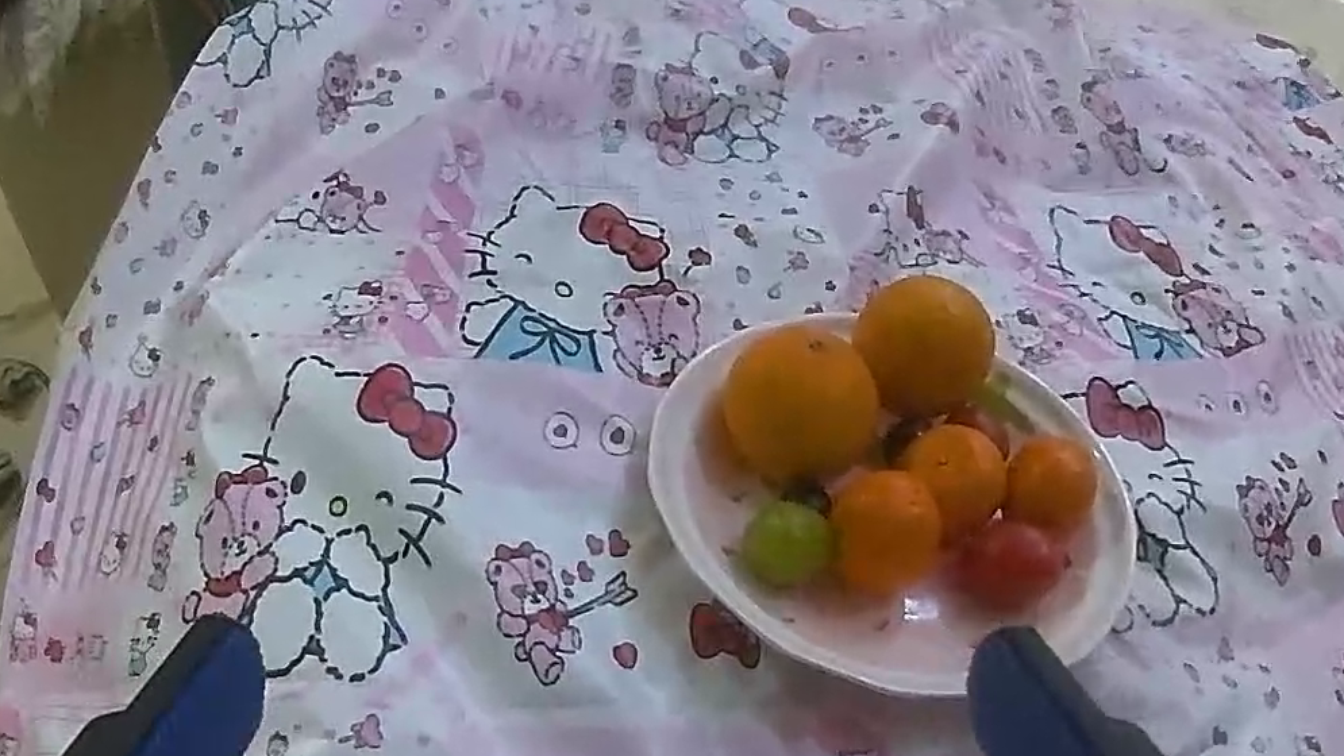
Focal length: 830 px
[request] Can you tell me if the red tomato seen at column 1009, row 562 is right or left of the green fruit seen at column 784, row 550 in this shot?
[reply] Right.
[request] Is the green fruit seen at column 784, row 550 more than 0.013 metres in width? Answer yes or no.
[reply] Yes.
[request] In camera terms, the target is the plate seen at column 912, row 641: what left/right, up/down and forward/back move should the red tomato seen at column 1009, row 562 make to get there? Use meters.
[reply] Left 0.037 metres, down 0.027 metres, back 0.000 metres.
